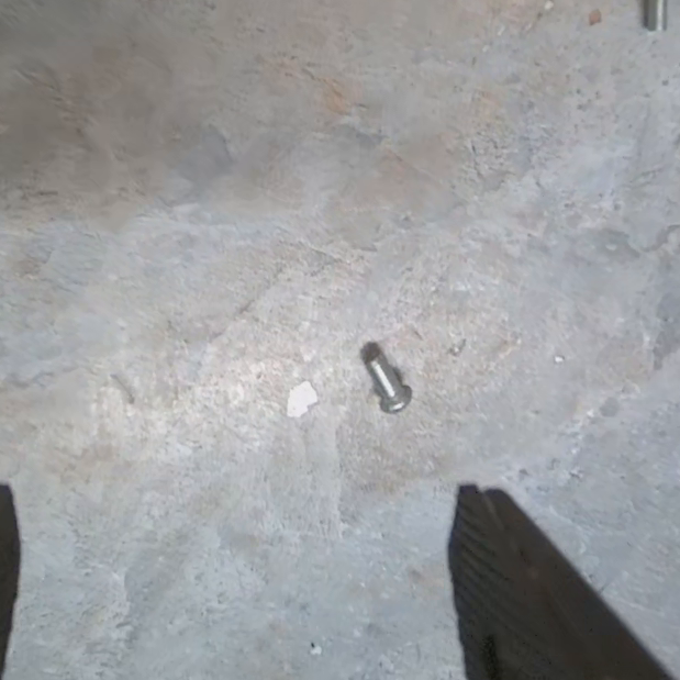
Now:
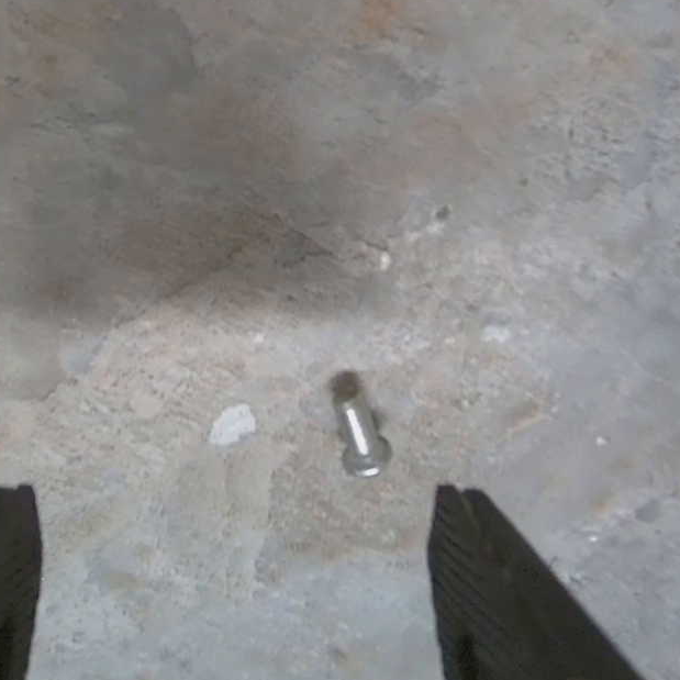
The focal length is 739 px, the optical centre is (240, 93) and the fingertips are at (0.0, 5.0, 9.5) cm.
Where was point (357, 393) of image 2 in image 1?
[380, 355]
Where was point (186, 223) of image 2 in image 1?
[243, 259]
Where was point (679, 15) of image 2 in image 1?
[518, 61]
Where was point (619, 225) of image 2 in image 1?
[522, 201]
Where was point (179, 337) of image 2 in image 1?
[253, 341]
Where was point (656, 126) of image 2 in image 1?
[526, 132]
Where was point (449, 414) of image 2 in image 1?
[447, 360]
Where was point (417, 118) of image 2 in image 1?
[375, 159]
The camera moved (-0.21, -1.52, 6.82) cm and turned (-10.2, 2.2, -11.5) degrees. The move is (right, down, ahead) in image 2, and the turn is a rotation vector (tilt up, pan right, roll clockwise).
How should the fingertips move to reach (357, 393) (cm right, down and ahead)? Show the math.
In image 1: (380, 355)
Lens distortion: small
With the camera's turn undone = (380, 355) rotated by (10.2, -2.2, 11.5) degrees = (306, 232)
Shift in y = 232 - 393 = -161 px
Pixels from centre = 232 - 93 = 139 px
Depth = (focal length * move down - pixels from centre * move ahead) / shift = (739 * (-1.52) - 139 * 6.82) / (-161) = (-1123.28 - 947.98) / (-161) = -2071.26 / (-161) = 12.9 cm
Right of the camera ≈ 2.1 cm
Down from the camera ≈ 4.9 cm
Offset = (right, down, depth) - fingertips = (2.1, 4.9, 12.9) - (0.0, 5.0, 9.5) = (2.1, -0.1, 3.4) cm
Between the fingers? no
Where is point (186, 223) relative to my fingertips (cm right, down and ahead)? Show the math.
In image 1: (243, 259)
Lens distortion: small
With the camera's turn undone = (243, 259) rotated by (10.2, -2.2, 11.5) degrees = (196, 120)
Shift in y = 120 - 223 = -103 px
Pixels from centre = 120 - 93 = 27 px
Depth = (focal length * move down - pixels from centre * move ahead) / shift = (739 * (-1.52) - 27 * 6.82) / (-103) = (-1123.28 - 184.14) / (-103) = -1307.42 / (-103) = 12.7 cm
Right of the camera = (x - centre x) * depth / focal length = (186 - 240) * 12.7 / 739 = -0.9 cm
Down from the camera = (y - centre y) * depth / focal length = (223 - 93) * 12.7 / 739 = 2.2 cm
Offset = (right, down, depth) - fingertips = (-0.9, 2.2, 12.7) - (0.0, 5.0, 9.5) = (-0.9, -2.8, 3.2) cm
Between the fingers? no
